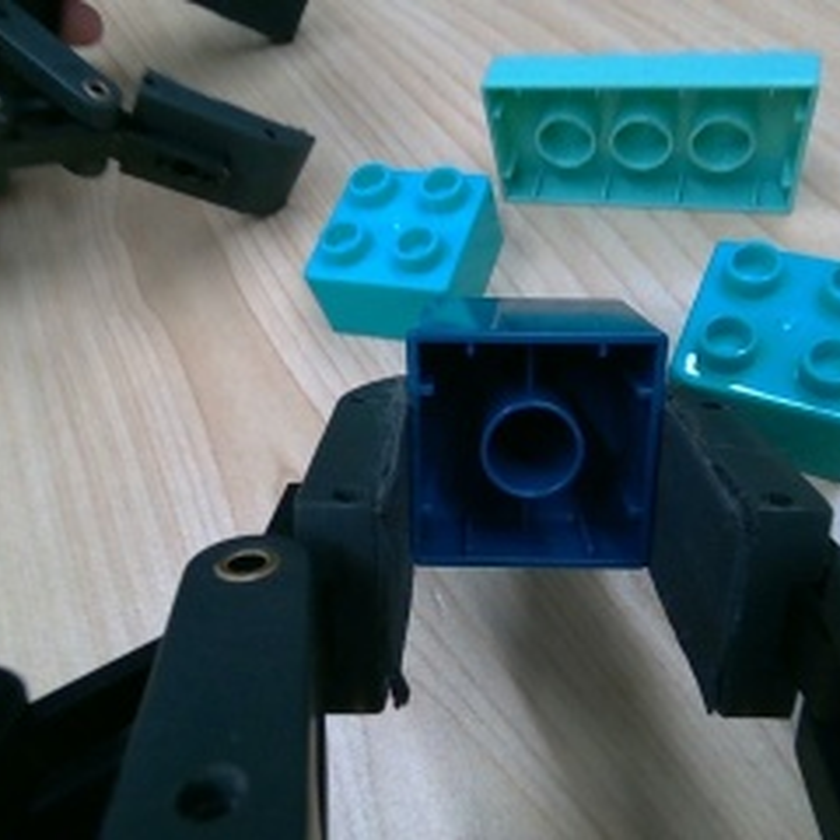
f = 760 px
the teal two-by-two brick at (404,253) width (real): 39 mm
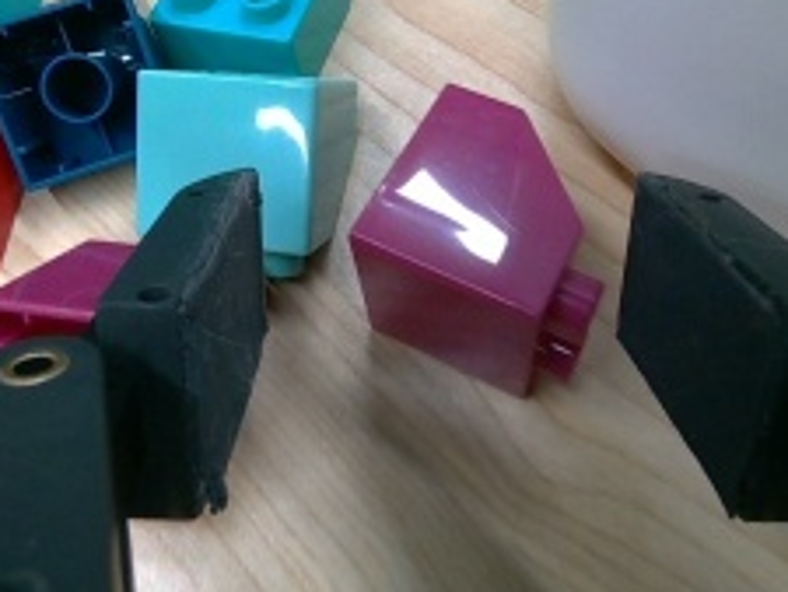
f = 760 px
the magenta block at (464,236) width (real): 33 mm
